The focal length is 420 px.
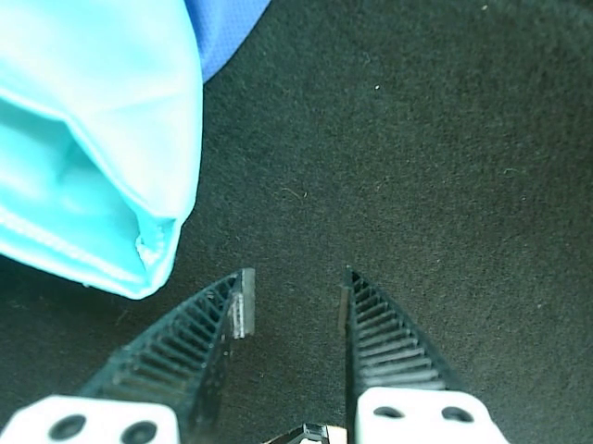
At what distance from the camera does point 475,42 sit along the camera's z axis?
196mm

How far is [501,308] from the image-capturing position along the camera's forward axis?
8.71 inches

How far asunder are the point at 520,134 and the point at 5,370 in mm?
297

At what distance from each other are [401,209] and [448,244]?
0.03m

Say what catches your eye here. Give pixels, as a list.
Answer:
- blue shirt (223,28)
- cyan shirt (84,139)

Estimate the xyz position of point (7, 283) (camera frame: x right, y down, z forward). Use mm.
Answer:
(-151, 34, 220)

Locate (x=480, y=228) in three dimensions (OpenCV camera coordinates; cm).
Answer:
(9.4, 0.5, 21.3)

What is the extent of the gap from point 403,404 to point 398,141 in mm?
151

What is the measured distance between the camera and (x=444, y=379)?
0.286ft

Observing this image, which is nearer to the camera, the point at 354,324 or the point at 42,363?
the point at 354,324

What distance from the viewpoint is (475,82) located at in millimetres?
200

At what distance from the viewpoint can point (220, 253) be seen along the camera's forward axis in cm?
21.8

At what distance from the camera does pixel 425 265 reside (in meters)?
0.22

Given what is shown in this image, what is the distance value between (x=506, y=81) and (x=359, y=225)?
0.318 ft

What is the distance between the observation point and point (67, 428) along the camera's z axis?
0.07 m

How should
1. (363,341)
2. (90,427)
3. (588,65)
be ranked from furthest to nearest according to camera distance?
(588,65), (363,341), (90,427)

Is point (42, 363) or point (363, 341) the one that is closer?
point (363, 341)

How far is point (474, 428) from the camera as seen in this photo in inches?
2.88
